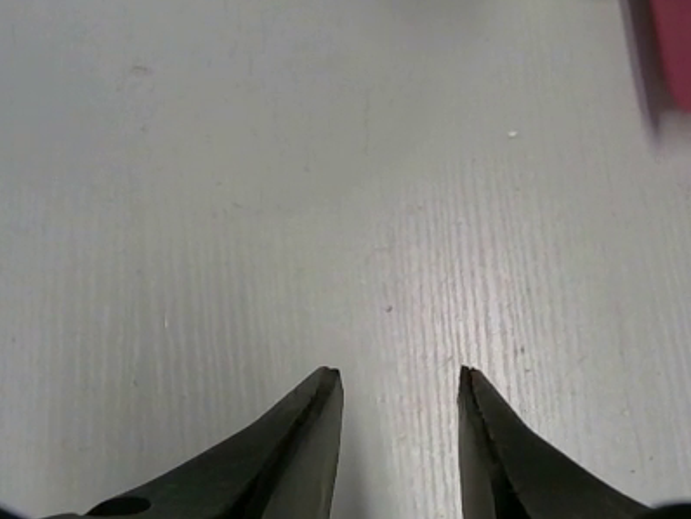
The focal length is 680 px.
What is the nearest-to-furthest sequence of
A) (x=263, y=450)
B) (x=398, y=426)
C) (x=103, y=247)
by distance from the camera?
(x=263, y=450) → (x=398, y=426) → (x=103, y=247)

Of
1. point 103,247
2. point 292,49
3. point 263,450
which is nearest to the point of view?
point 263,450

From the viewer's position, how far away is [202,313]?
0.26 m

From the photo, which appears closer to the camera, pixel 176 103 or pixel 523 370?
pixel 523 370

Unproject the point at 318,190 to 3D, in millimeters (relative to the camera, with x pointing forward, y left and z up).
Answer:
(275, 10, 27)

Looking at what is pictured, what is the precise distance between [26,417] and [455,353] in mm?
157

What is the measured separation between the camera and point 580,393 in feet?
0.82

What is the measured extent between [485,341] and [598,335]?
45 mm

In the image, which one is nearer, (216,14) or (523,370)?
(523,370)

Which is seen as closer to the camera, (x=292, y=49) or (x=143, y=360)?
(x=143, y=360)

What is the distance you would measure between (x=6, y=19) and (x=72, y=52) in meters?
0.03

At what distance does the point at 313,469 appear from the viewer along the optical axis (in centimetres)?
11.7

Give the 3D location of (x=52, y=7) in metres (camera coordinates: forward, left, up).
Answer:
(0.297, 0.117, 0.101)

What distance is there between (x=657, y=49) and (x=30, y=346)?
0.28 meters

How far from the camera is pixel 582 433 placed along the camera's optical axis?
24.7 centimetres

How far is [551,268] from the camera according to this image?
10.44 inches

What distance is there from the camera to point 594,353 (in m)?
0.26

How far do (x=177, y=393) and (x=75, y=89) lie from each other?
128 mm

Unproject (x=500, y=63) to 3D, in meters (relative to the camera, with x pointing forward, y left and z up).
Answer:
(0.289, -0.066, 0.083)

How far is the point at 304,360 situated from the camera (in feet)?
0.84

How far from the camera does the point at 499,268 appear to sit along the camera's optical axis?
265 mm

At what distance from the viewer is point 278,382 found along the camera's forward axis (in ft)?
0.84
